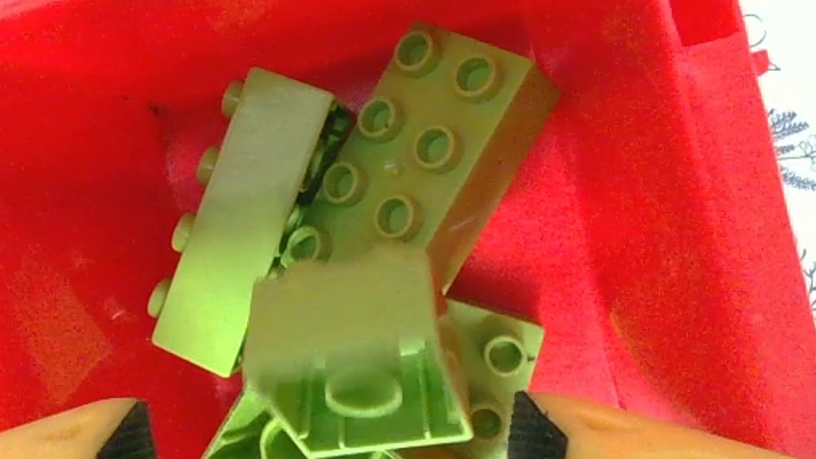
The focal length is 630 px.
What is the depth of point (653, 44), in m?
0.08
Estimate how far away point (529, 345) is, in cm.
14.2
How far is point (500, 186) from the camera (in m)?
0.14
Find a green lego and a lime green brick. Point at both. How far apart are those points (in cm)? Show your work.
Green lego: pixel (452, 117), depth: about 12.7 cm
Lime green brick: pixel (289, 122), depth: about 12.9 cm
Offset across the image: about 3.3 cm
Depth offset = 12.9 - 12.7 = 0.2 cm
Total distance = sqrt(offset across the image^2 + depth offset^2) = sqrt(3.3^2 + 0.2^2) = 3.3 cm
